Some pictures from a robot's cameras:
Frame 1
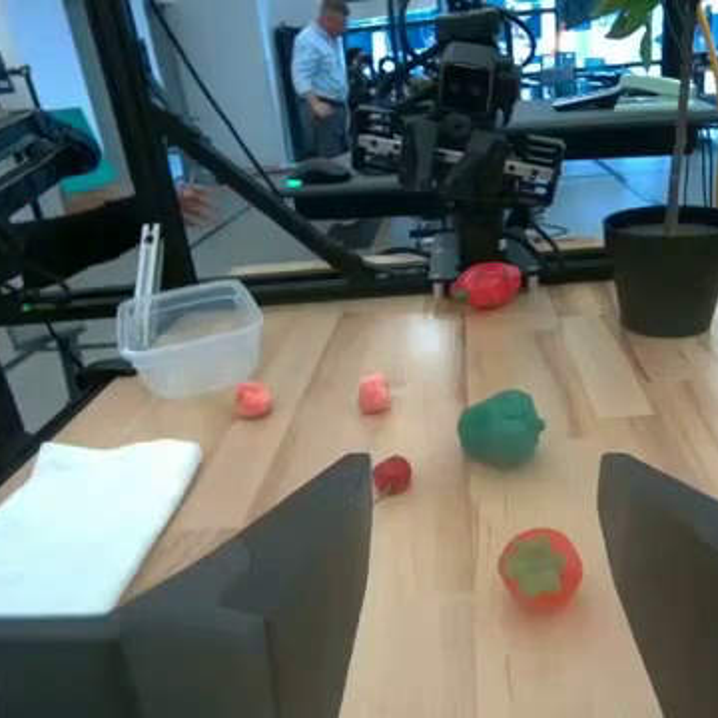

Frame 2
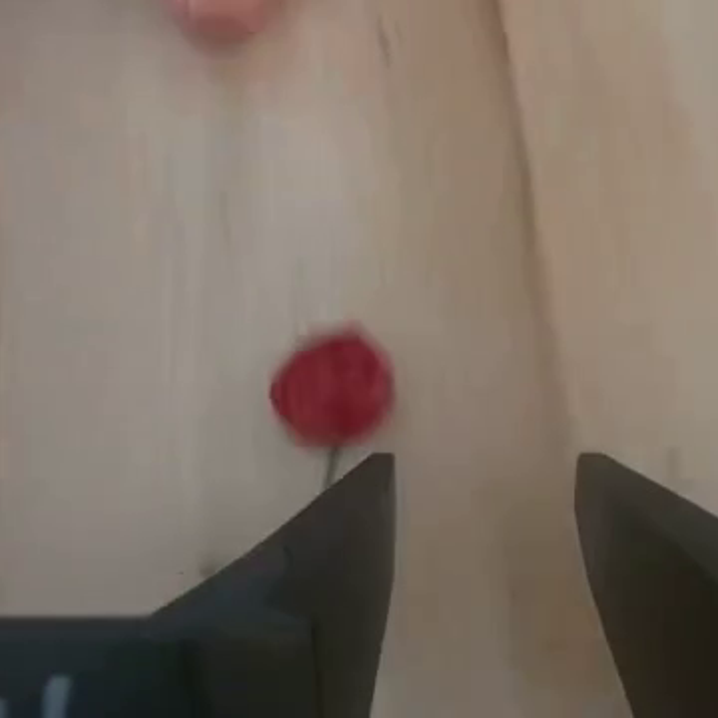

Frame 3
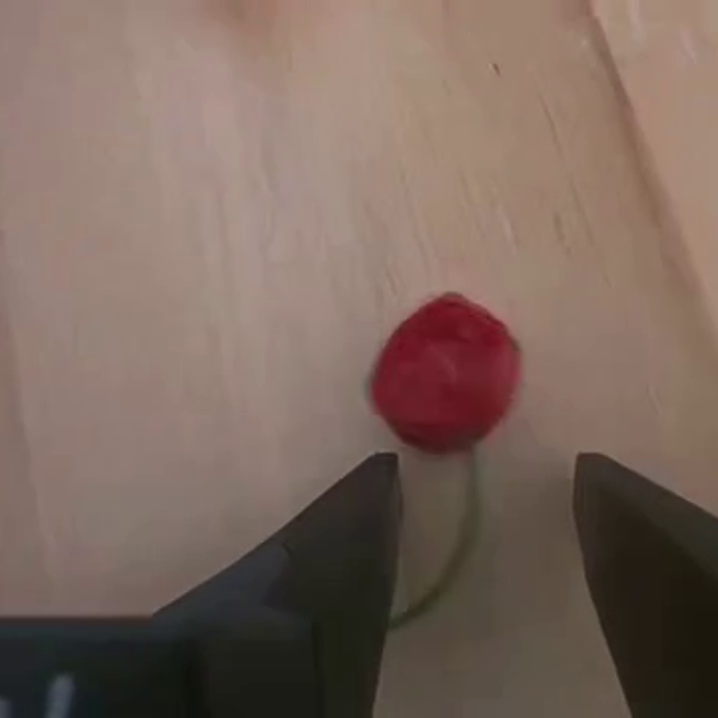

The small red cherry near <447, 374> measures 1 inch across.
